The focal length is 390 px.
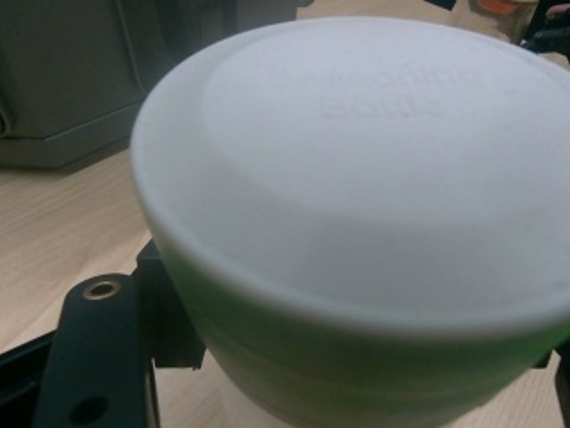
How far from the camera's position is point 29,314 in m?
0.186

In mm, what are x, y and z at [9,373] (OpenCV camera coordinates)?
(-50, 29, 72)

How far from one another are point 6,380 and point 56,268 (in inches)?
5.67

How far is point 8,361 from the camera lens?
7.2 cm

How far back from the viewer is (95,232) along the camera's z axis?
0.215m

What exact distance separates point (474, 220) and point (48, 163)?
0.248 metres

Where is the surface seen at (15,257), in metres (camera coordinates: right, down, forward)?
(-0.137, 0.022, 0.203)

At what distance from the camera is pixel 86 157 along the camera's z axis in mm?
250

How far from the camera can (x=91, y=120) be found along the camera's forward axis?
24.5 cm

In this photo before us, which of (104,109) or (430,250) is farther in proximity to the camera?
(104,109)

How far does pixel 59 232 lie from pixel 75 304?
0.161 m

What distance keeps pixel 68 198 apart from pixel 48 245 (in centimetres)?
3.2

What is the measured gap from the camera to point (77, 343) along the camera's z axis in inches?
2.54

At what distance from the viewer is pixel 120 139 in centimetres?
26.3

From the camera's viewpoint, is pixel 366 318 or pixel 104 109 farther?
pixel 104 109

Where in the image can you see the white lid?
[392,168]

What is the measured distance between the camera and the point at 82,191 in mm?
232
